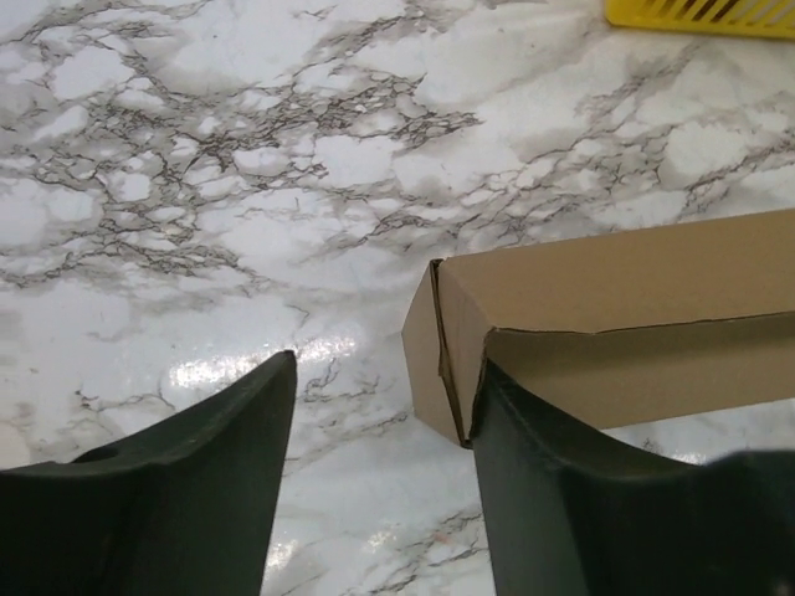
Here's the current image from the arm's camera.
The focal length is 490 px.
tool tip to the yellow basket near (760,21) - 423 mm.
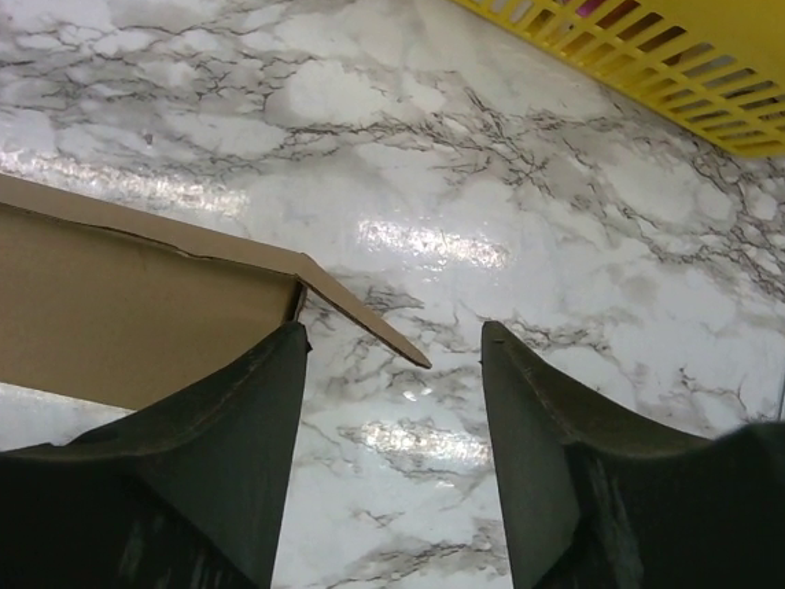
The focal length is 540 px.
tool tip to the yellow basket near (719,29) - 248 mm.
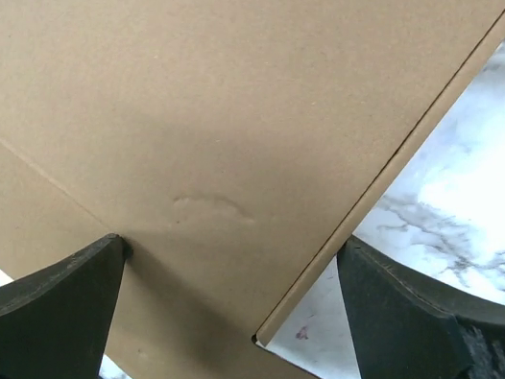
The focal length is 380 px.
tool tip to the cardboard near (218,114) - 50 mm.
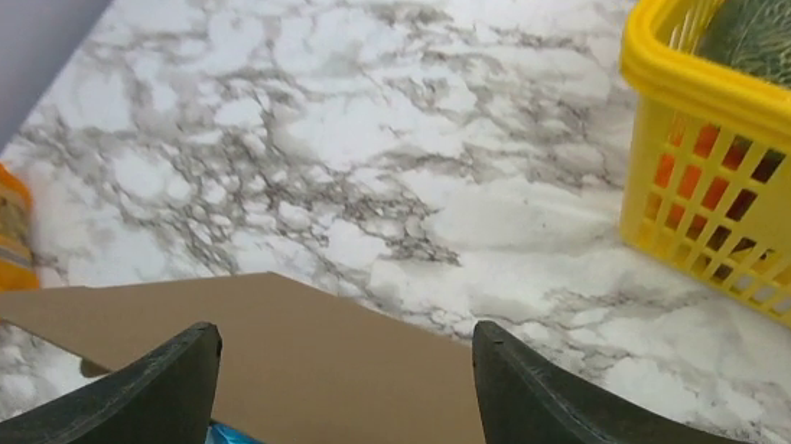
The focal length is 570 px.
tool tip to the yellow basket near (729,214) - 295 mm.
